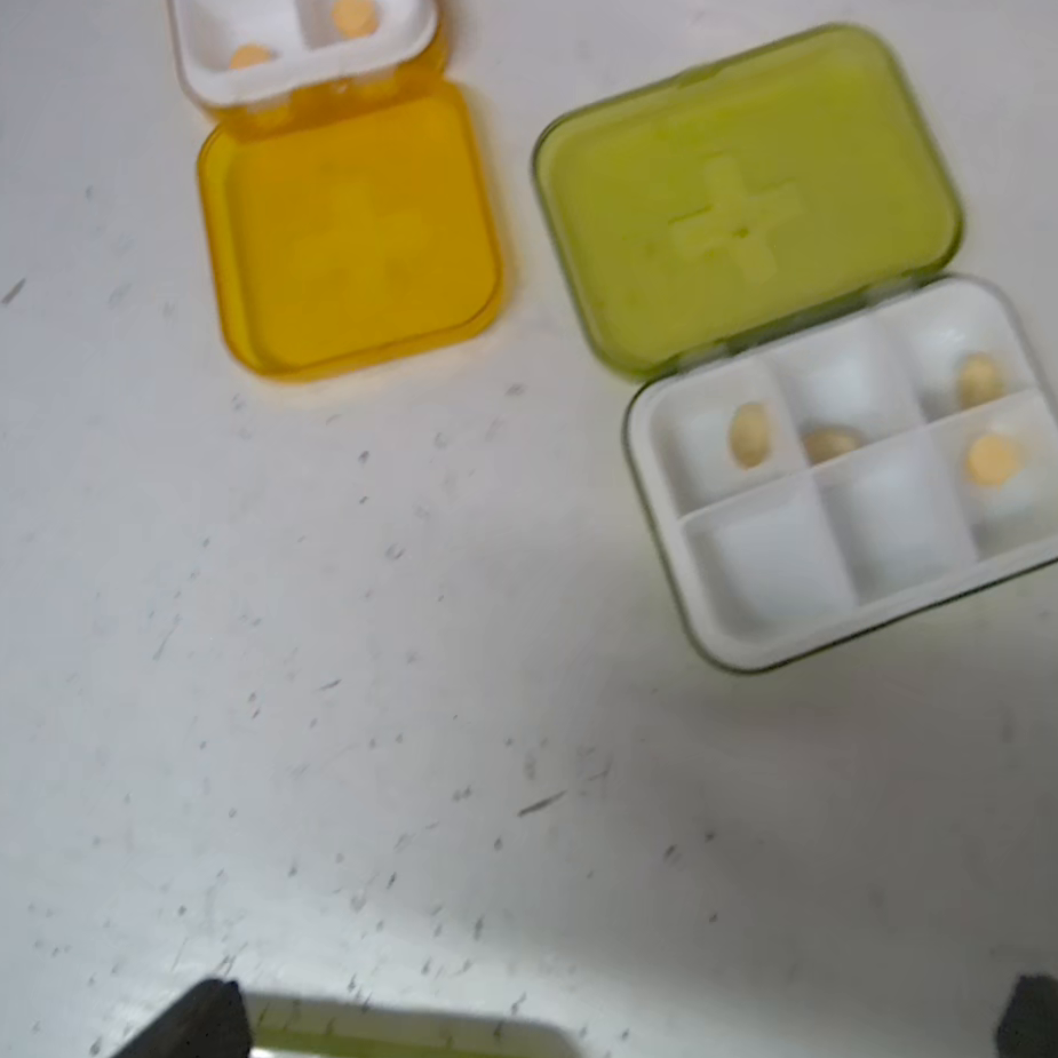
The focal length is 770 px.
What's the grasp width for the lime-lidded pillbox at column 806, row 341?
90mm

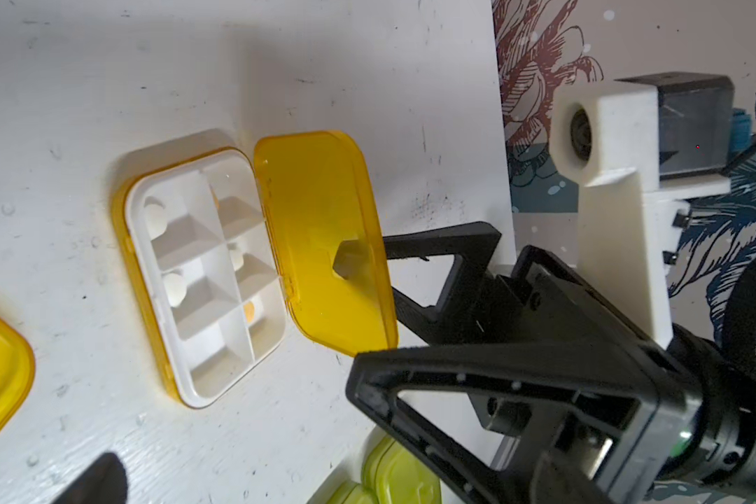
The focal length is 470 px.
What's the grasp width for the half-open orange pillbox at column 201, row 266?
105mm

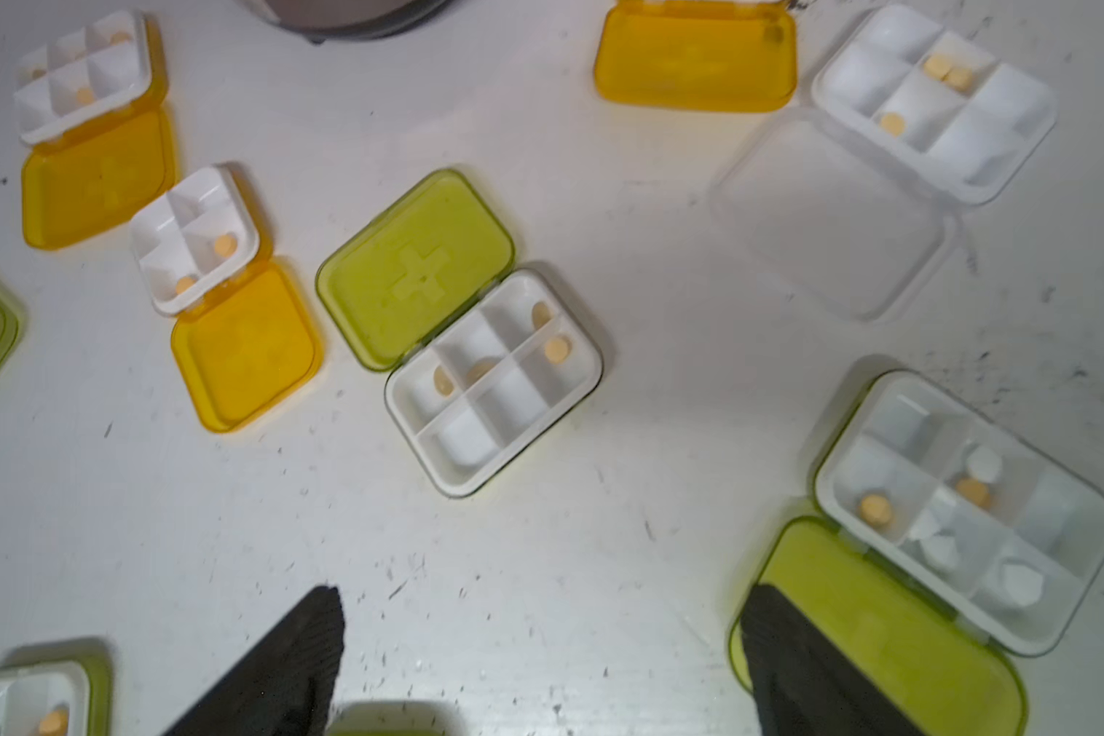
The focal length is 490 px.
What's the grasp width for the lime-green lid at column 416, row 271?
72mm

